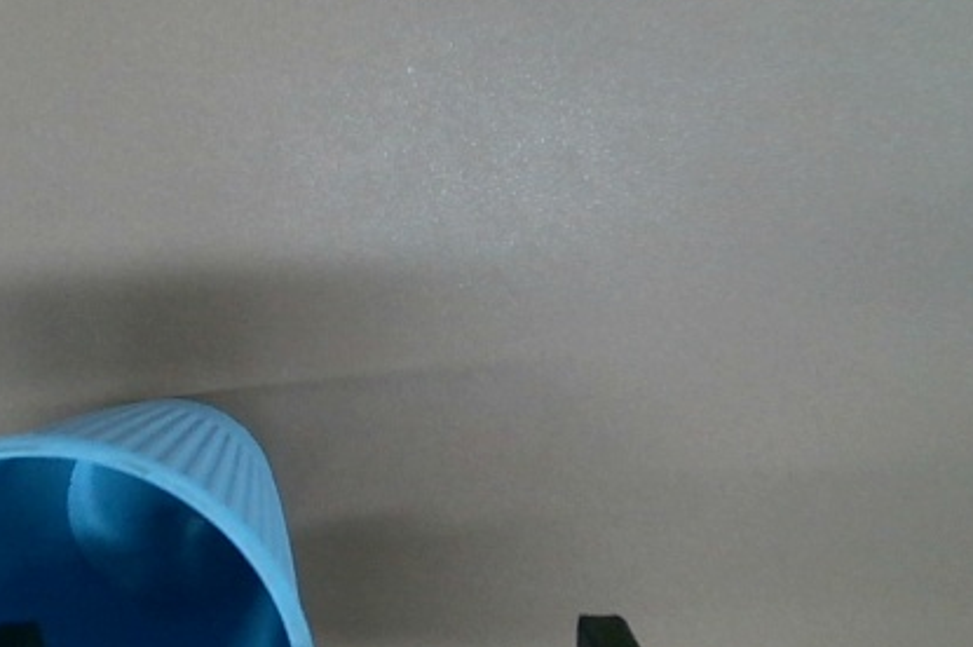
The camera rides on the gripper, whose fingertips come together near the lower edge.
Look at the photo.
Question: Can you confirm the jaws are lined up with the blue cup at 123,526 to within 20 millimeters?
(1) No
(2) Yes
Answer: 1

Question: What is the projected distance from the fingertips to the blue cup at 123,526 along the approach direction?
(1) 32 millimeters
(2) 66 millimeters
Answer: 2

